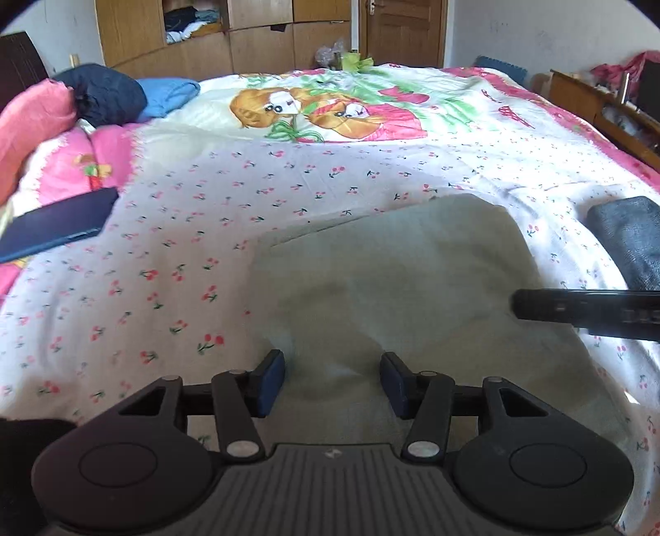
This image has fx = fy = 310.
Operator: Check: the wooden door at 402,33 nearer than 50 in to camera? Return a boolean.
Robot: False
Operator: What is the depth value of the pale pants at 395,280?
Robot: 6.9 in.
Operator: What's the distance from my viewpoint to the cherry-print bed at 165,255?
Robot: 9.5 in.
Operator: How far from the camera would you say pixel 288,423 is?
Robot: 5.2 in.
